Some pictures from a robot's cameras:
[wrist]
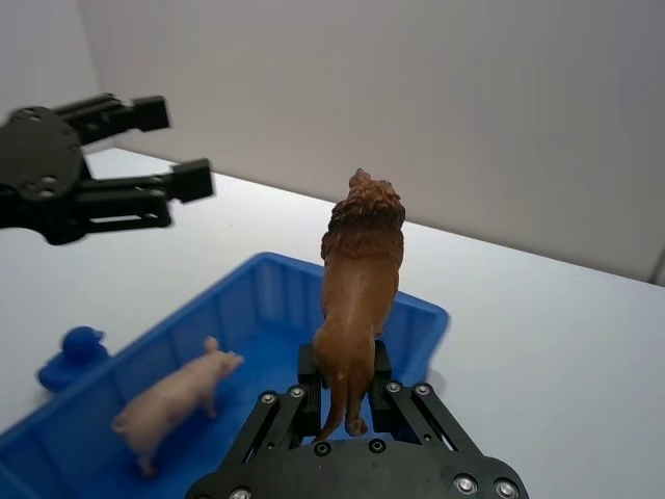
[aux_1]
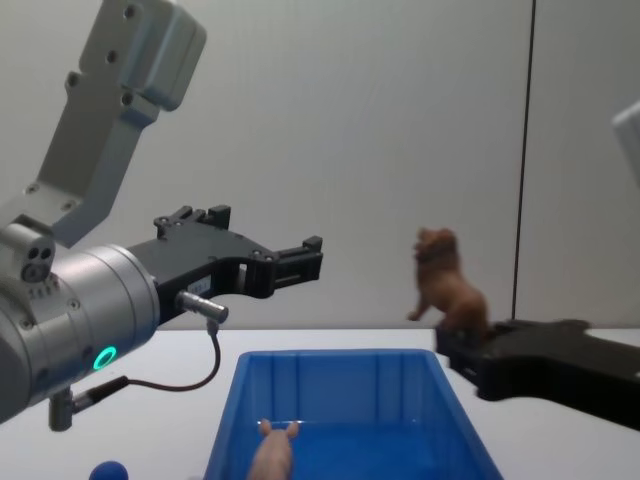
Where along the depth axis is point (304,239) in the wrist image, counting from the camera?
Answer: 53.2 cm
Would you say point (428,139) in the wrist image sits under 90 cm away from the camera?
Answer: Yes
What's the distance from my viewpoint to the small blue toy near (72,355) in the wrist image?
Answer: 31.7 cm
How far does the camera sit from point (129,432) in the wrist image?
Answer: 23.9 cm
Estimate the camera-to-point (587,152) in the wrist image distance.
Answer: 43.1 cm
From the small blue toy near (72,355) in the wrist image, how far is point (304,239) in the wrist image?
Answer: 28.9 cm
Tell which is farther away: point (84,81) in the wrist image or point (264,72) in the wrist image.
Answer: Point (84,81) in the wrist image
